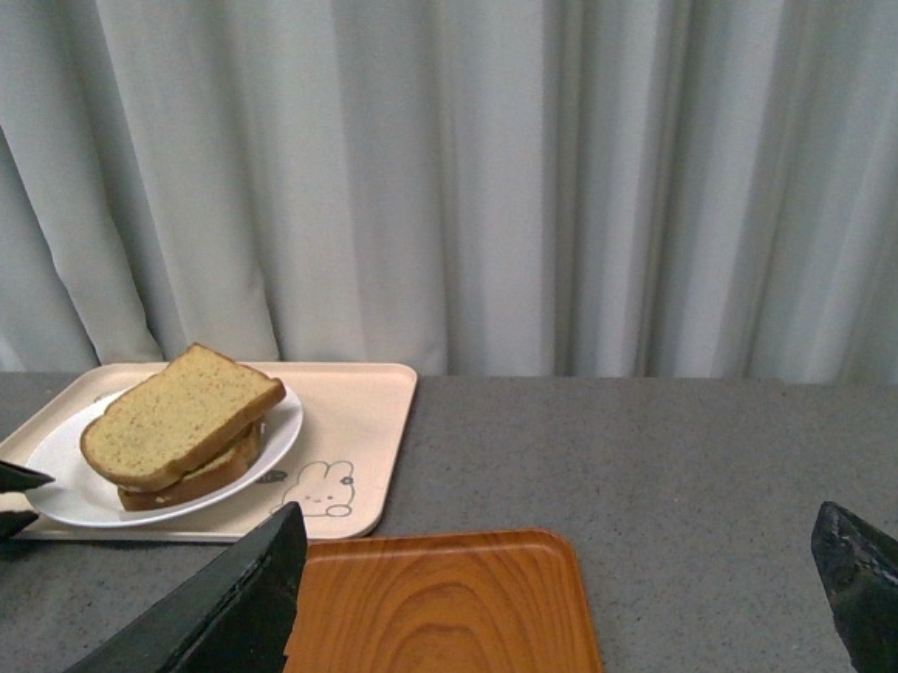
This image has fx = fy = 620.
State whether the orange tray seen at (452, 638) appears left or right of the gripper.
Left, as far as I can tell.
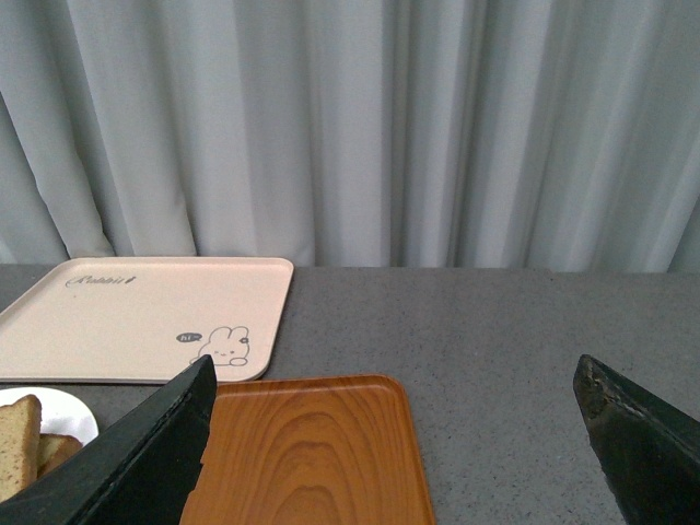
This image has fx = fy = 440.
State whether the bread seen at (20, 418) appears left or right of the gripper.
Left, as far as I can tell.
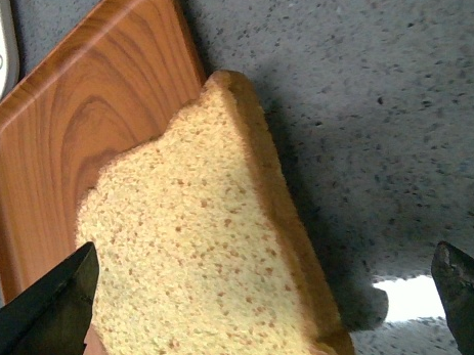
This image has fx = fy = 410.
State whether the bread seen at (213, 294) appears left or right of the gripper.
Left, as far as I can tell.
